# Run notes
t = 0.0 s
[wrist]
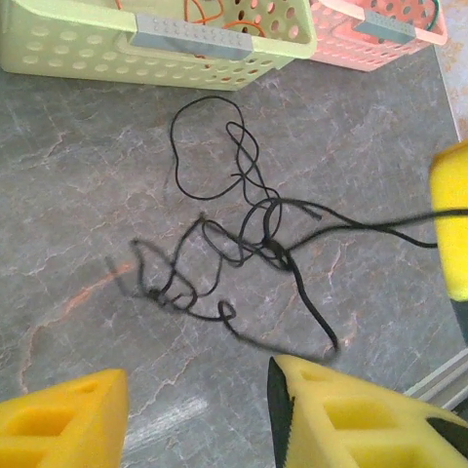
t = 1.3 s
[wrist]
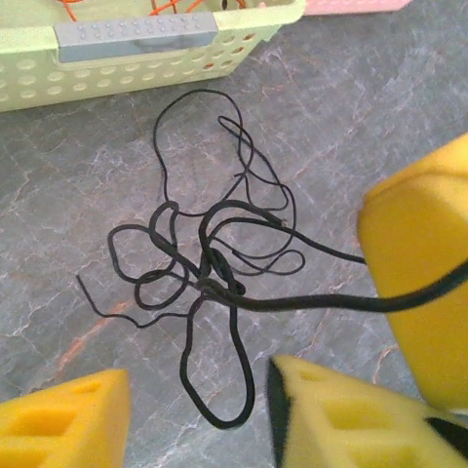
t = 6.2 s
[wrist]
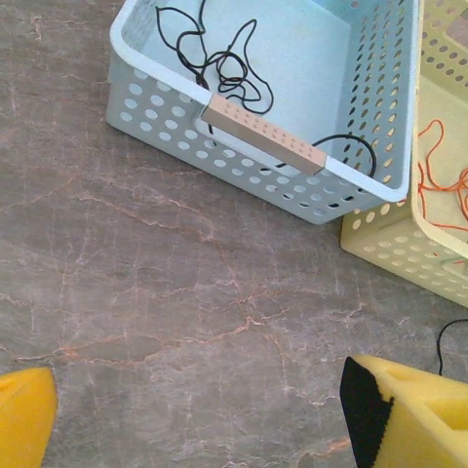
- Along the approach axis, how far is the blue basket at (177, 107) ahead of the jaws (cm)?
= 17.7
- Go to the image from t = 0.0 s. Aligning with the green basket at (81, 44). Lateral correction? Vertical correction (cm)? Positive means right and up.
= [-6.7, +7.5]
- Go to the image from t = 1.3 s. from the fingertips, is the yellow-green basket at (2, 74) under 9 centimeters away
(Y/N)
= N.
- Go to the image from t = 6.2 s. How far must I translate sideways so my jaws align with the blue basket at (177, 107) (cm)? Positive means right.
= -1.3
